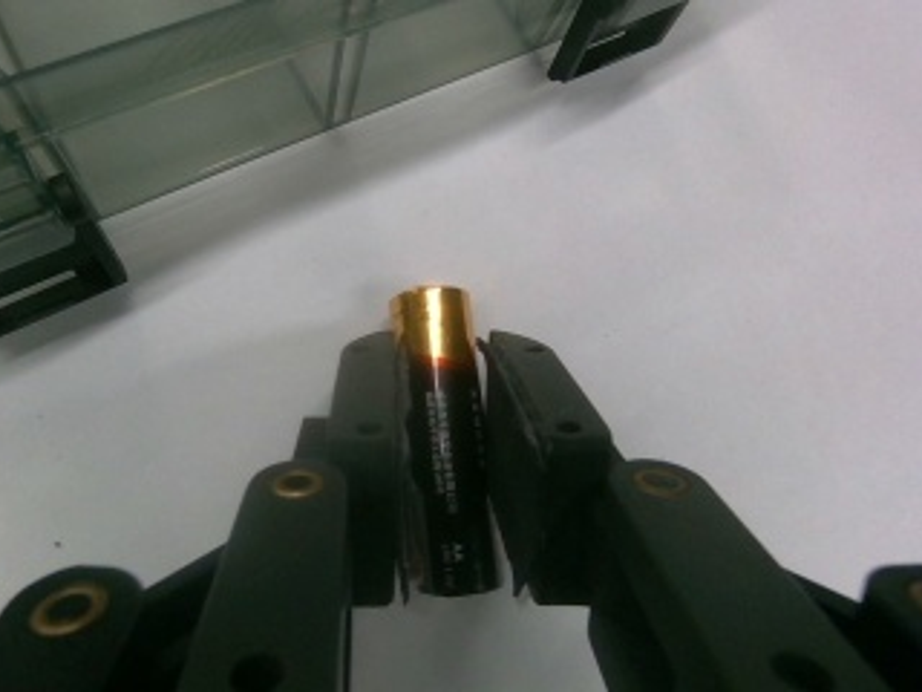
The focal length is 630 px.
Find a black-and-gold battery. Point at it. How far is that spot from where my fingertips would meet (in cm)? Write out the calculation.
Where the fingertips would meet: pixel (434, 387), depth ≈ 11.4 cm
Black-and-gold battery: pixel (450, 534), depth ≈ 8.8 cm
Forward = object depth − fingertip depth = 8.8 − 11.4 = -2.6 cm
Right of the fingertips ≈ 0.0 cm
Down from the fingertips ≈ 1.9 cm
Straight-line distance = √(forward² + right² + down²) = √((-2.6)² + 0.0² + 1.9²) = 3.2 cm
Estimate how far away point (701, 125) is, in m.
0.138
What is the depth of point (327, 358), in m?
0.112
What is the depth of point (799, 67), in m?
0.147
